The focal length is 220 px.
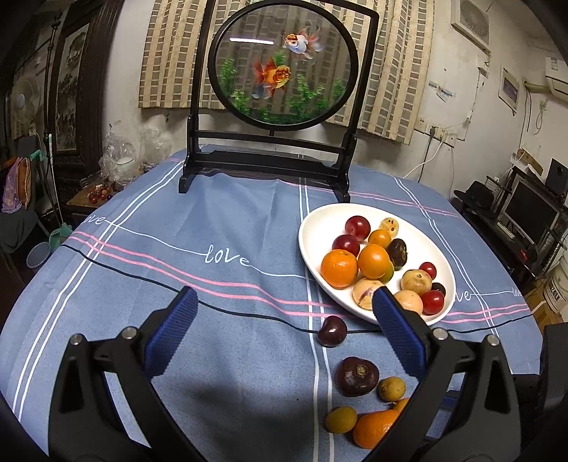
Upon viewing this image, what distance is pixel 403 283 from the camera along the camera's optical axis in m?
0.251

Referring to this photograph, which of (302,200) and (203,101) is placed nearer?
(302,200)

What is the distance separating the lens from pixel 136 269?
21.7cm

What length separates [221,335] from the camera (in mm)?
187

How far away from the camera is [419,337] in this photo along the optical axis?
0.064 metres

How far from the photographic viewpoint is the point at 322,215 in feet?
1.148

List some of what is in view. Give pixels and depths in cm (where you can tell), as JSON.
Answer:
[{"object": "dark purple fruit", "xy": [357, 377], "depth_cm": 15.2}, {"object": "white oval plate", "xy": [309, 227], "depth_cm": 31.8}, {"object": "dark red plum", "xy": [332, 331], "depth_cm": 19.1}, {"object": "black stand", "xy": [282, 71], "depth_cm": 35.4}, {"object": "monitor", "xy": [529, 210]}]

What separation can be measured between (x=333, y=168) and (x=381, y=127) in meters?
0.597

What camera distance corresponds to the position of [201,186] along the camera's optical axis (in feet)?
1.372

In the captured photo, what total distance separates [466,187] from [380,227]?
1.333m

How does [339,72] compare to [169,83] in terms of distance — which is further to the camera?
[169,83]

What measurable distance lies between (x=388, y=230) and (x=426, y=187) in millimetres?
445

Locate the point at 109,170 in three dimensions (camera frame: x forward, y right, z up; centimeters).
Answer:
(87.8, -95.2, 29.5)

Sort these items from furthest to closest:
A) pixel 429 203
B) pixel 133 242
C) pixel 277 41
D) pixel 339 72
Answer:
1. pixel 429 203
2. pixel 339 72
3. pixel 277 41
4. pixel 133 242

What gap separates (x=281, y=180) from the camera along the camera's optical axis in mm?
496

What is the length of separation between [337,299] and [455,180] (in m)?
1.426

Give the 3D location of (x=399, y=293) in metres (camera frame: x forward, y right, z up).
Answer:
(0.222, 0.135, -0.080)

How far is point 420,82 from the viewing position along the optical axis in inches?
28.38
